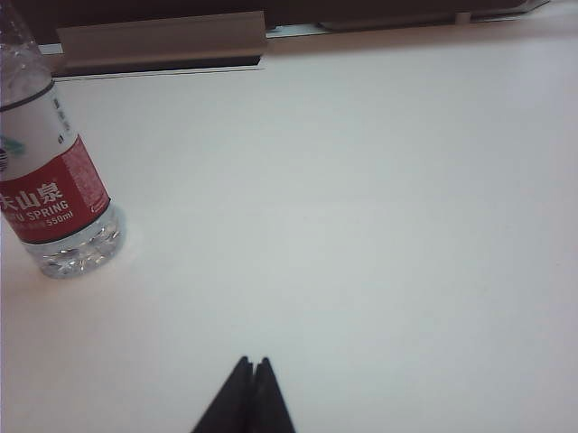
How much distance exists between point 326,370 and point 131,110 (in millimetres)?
452

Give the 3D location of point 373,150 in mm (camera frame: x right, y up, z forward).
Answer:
(77, 63, 400)

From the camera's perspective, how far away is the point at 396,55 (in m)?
0.602

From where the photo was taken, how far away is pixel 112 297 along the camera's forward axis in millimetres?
282

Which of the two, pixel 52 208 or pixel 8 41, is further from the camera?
pixel 52 208

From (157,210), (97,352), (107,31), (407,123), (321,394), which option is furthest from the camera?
(107,31)

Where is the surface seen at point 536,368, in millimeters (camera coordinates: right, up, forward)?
(125, -79, 212)

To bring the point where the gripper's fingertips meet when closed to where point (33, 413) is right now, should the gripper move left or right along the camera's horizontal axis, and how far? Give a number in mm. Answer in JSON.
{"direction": "left", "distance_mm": 131}

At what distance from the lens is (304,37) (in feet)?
2.363

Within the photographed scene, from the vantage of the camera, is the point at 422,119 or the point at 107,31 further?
the point at 107,31

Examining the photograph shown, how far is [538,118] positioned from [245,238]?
32.1 cm

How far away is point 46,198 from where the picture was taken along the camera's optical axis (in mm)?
257

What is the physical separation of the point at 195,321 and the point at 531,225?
24.2cm

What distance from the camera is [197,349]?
24.2 centimetres

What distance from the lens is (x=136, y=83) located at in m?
0.623

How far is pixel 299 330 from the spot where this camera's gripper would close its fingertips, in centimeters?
15.3

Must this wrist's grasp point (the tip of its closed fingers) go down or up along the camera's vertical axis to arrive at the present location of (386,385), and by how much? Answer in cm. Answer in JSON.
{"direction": "down", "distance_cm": 5.1}

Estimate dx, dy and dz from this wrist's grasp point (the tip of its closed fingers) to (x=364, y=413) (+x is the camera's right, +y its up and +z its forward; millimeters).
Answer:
(43, -61, 107)

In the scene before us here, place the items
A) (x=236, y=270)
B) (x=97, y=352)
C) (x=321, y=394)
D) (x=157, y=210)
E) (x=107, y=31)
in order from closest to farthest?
(x=321, y=394), (x=97, y=352), (x=236, y=270), (x=157, y=210), (x=107, y=31)

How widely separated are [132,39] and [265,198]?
0.527 m

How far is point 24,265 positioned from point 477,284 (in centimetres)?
32.7

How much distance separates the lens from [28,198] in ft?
0.823

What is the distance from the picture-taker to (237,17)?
0.673 metres

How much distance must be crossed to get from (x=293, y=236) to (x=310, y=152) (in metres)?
0.127

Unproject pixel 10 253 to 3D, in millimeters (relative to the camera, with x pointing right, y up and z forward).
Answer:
(-228, -31, 331)

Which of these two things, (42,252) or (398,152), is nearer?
(42,252)

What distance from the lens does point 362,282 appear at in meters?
0.269
